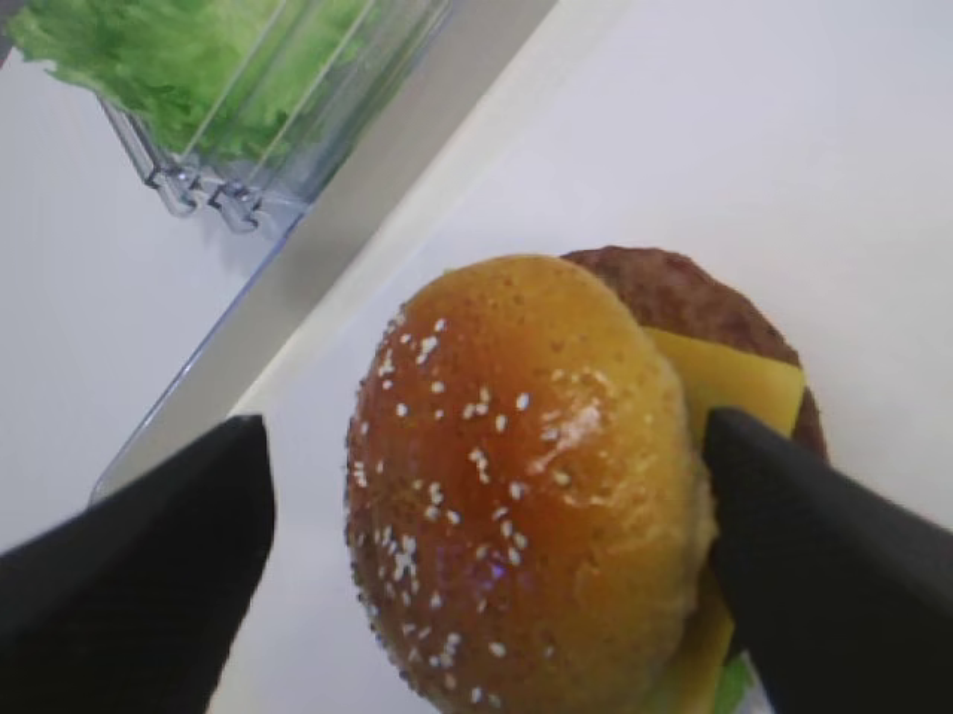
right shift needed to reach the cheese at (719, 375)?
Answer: yes
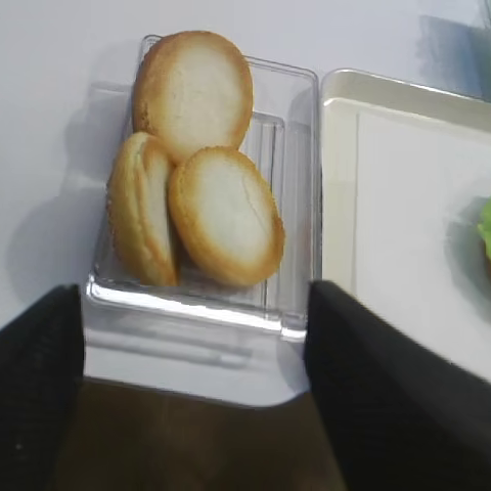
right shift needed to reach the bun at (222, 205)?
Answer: yes
